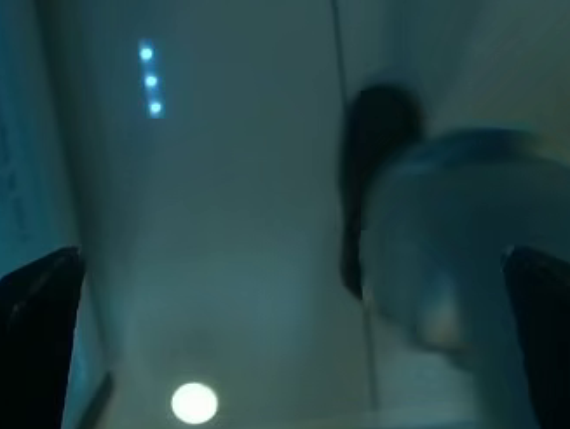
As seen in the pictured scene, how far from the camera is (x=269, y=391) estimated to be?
0.681 metres

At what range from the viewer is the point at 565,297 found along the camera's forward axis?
9.4 centimetres

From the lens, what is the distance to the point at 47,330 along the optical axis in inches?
3.73

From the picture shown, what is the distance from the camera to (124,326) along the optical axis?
0.674 metres

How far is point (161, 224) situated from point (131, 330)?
4.38 inches

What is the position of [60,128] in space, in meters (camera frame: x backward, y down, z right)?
(-0.615, -0.077, -0.202)

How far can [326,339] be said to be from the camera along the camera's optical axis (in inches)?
26.36

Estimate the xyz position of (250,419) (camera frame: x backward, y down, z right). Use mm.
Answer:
(-693, 203, -35)

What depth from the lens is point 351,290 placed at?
0.661 meters

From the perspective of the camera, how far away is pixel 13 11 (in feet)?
1.773

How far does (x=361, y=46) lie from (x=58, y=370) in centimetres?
54.9

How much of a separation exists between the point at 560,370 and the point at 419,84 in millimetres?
545

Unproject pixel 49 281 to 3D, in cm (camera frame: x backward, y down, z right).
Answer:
(-9.6, 0.9, -3.3)

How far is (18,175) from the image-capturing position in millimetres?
529

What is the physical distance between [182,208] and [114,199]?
0.064 meters

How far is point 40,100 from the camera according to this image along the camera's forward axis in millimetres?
581

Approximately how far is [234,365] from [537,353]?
1.947ft

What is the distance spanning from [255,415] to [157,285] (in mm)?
163
